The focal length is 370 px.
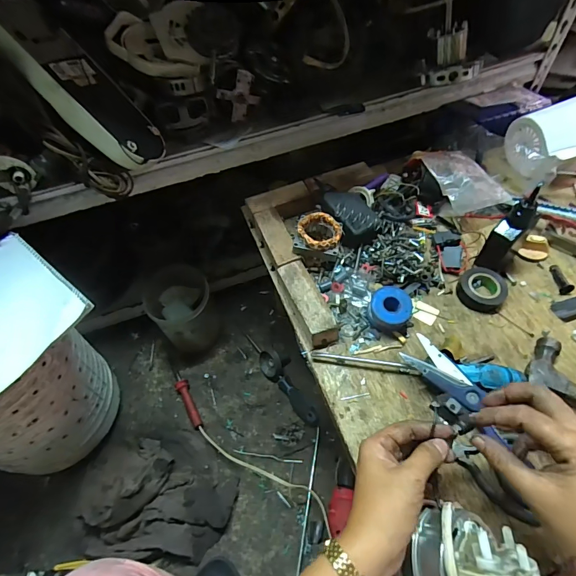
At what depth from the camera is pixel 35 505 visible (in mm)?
696

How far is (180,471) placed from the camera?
27.29 inches

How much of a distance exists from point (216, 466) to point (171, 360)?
0.867ft

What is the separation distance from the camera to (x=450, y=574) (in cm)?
27.7

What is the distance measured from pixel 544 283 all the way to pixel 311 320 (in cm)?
34.5

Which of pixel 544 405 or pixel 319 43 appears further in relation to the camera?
pixel 319 43

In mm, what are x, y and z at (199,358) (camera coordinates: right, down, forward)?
(-208, 164, 863)

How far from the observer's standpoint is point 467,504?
392 millimetres

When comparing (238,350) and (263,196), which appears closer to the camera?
(263,196)

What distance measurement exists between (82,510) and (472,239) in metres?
0.804

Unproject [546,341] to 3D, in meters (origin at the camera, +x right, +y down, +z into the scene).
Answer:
(0.321, 0.066, 0.464)

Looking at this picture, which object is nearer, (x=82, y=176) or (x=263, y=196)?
(x=82, y=176)

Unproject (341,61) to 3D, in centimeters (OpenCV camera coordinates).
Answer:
(8.9, -37.8, 61.6)

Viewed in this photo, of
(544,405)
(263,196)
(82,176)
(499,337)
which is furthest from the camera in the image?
(263,196)

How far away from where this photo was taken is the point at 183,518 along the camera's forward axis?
0.636 meters

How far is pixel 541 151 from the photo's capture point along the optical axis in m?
0.604

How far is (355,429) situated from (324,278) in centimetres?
22.3

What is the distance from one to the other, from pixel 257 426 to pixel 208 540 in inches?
8.29

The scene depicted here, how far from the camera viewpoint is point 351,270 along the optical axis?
558mm

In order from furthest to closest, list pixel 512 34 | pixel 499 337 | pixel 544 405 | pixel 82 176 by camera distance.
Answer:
pixel 512 34, pixel 82 176, pixel 499 337, pixel 544 405

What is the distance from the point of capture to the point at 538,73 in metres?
0.732

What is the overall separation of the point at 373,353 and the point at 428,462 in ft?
0.647

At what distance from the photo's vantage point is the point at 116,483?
0.641 metres
